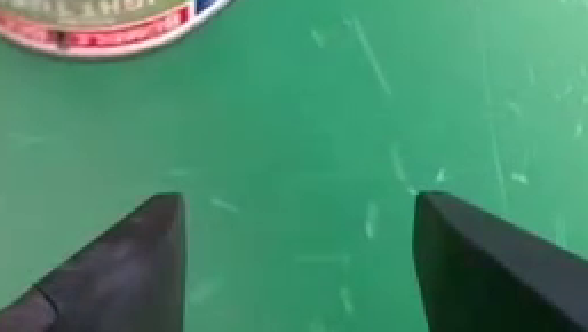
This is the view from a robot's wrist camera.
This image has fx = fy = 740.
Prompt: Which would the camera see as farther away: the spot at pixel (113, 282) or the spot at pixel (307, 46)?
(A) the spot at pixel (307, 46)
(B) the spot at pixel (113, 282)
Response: A

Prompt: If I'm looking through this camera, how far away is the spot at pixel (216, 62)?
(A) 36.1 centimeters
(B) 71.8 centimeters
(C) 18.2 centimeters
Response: C

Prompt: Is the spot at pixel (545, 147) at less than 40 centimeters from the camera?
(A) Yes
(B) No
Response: A

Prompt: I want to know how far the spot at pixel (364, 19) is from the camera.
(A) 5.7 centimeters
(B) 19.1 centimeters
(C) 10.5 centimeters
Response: B

